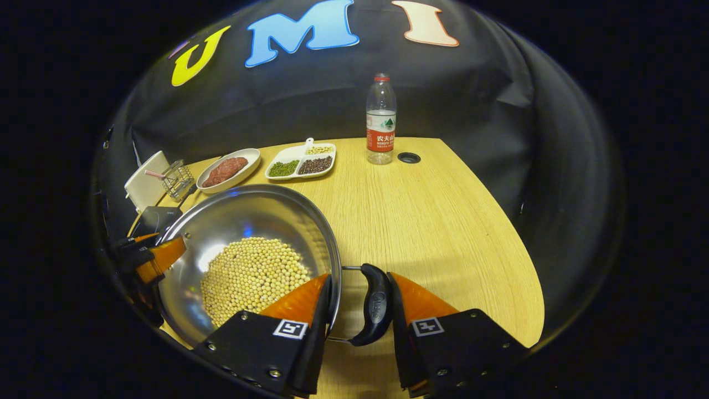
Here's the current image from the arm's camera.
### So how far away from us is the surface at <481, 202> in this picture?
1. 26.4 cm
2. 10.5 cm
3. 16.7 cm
1.

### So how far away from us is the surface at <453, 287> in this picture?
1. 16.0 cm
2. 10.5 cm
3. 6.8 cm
1.

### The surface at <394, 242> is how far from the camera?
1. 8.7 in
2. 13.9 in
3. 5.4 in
1.

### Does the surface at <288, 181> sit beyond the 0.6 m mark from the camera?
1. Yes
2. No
2.

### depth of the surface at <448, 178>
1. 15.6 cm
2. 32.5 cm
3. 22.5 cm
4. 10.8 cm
2.

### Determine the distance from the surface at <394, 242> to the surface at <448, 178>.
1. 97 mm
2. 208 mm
2.

